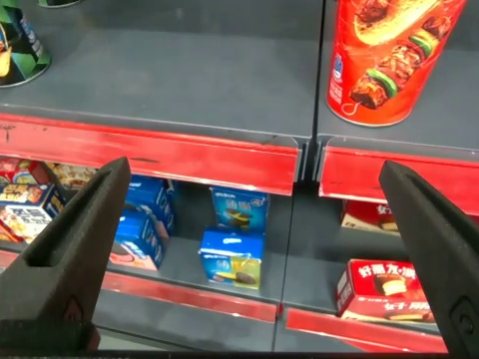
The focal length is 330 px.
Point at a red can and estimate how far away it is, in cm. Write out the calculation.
Pixel: (391, 31)
Opposite edges: (333, 53), (433, 65)
Apparent size = √((433 − 333)² + (65 − 53)²) = 101 px
Actual size ≈ 6.3 cm
Distance = focal length × actual size / apparent size = 330 × 6.3 / 101 = 20.6 cm
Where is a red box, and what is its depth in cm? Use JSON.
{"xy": [380, 295], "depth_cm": 44.0}
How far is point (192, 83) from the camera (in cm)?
29.4
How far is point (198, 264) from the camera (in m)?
0.579
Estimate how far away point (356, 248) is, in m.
0.578
